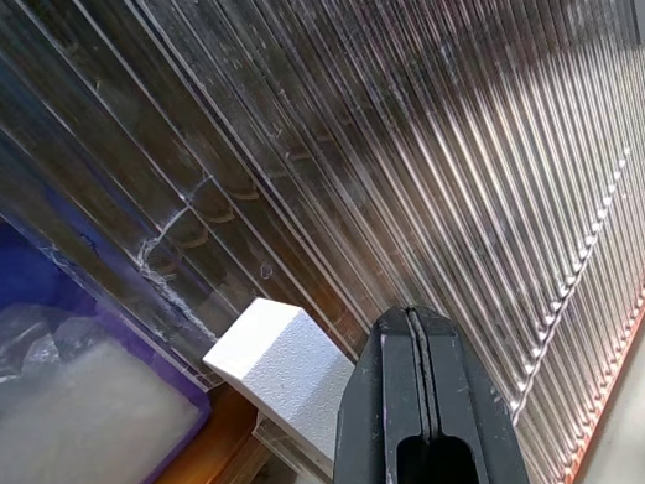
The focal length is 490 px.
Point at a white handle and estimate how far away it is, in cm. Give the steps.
Location: (277, 365)
Opposite edges: (266, 416), (333, 344)
Span in the image = √((333 - 266)² + (416 - 344)²) = 98 px
Physical span ≈ 1.9 cm
Depth = focal length × physical span / span in the image = 490 × 1.9 / 98 = 9.5 cm
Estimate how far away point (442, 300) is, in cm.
14.9
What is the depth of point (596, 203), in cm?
24.1
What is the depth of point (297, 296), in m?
0.11
